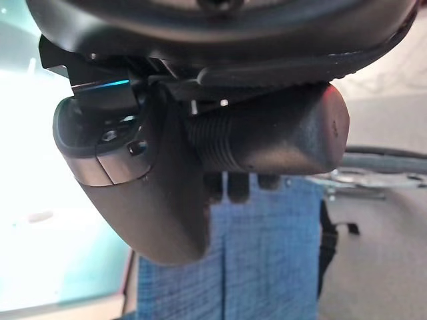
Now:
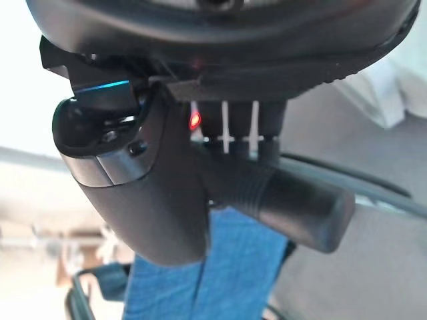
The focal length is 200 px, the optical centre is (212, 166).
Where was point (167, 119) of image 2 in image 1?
on the gripper
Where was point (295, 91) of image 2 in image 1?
on the gripper
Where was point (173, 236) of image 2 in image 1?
on the gripper
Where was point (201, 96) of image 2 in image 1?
on the gripper
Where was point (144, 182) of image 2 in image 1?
on the gripper
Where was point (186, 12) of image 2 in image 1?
on the gripper
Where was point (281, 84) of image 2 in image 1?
on the gripper
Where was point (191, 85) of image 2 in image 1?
on the gripper
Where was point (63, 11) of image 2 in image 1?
on the gripper
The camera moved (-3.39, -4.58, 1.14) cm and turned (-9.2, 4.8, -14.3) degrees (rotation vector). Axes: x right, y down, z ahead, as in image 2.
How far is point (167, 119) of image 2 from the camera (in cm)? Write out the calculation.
Match in image 1: it moves with the camera, so can't triangulate
Depth ≈ 6.2 cm
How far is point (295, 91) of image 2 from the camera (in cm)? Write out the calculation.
Match in image 1: it moves with the camera, so can't triangulate
Depth ≈ 6.8 cm
